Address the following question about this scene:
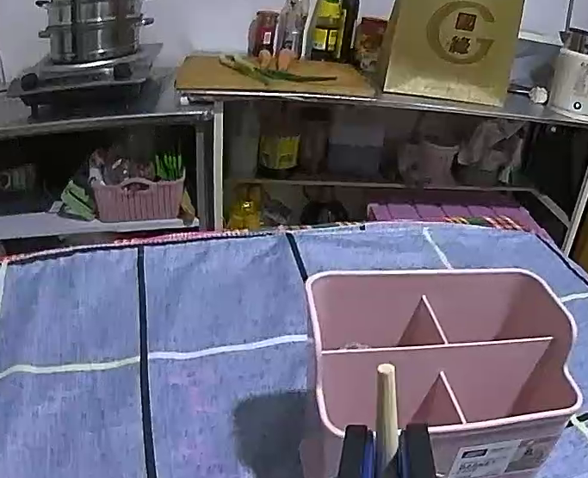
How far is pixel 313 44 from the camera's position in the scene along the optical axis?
4.830ft

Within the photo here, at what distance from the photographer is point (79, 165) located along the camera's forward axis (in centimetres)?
127.0

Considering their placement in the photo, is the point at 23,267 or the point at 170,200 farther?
the point at 170,200

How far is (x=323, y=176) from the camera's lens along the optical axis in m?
1.563

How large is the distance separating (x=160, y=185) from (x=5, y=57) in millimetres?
772

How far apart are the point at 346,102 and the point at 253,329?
0.773 metres

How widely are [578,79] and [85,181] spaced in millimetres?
1255

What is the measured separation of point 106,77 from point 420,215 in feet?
3.104

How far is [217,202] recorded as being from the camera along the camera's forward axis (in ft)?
4.103

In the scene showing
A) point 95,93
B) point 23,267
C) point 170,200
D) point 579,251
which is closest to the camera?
point 23,267

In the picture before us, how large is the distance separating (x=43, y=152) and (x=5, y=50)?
1.543 ft

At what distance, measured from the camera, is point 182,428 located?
36.4 cm

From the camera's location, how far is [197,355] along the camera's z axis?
43.2 cm

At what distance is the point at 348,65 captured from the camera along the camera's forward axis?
1358 millimetres

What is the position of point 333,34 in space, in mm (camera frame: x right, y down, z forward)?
(95, -591, 1452)

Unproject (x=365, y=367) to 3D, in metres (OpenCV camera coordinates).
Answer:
(0.037, 0.068, 0.272)

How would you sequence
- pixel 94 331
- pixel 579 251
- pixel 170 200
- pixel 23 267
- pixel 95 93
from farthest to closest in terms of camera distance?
pixel 579 251 → pixel 170 200 → pixel 95 93 → pixel 23 267 → pixel 94 331

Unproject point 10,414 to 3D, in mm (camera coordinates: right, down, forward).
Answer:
(-231, 128, 361)

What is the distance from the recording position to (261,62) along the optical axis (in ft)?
4.138

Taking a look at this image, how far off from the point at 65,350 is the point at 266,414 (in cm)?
19.0

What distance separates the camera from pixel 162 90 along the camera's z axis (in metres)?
1.215

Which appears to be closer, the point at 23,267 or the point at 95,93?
the point at 23,267

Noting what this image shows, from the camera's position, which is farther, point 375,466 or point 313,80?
point 313,80
